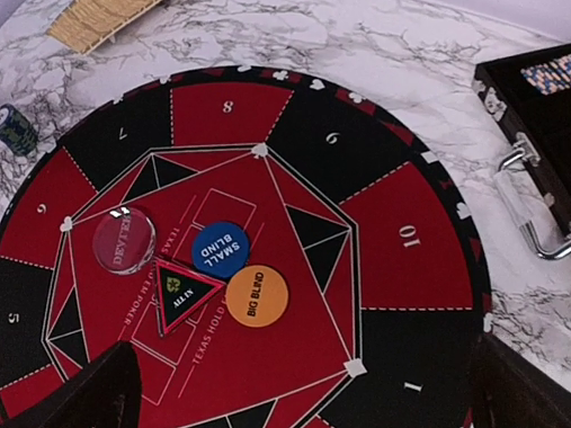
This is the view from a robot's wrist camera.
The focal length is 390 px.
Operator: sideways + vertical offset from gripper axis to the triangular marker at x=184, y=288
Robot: Shift 93 mm to the left and 123 mm down.
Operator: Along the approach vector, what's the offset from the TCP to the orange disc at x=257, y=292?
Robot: Approximately 156 mm.
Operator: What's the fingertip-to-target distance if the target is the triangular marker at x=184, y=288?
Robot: roughly 222 mm
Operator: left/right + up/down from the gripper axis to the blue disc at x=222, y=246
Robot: The alignment correction needed for the blue disc at x=222, y=246 in gripper coordinates is 64 mm to the left and 102 mm down.
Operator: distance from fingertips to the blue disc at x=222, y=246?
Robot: 224 mm from the fingertips.
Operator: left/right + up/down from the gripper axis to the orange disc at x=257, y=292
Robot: Aligning the claw with the orange disc at x=257, y=292 in the end effector's frame takes 34 mm to the left and 121 mm down.
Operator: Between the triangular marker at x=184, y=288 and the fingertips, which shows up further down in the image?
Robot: The fingertips are further down in the image.
